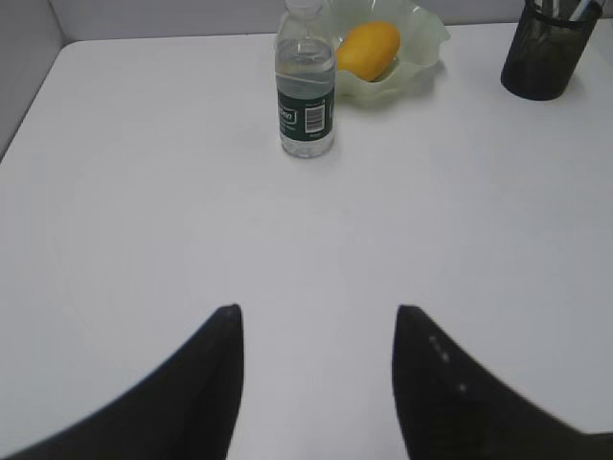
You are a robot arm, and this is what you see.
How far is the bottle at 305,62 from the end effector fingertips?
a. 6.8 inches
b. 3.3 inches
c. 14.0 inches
c
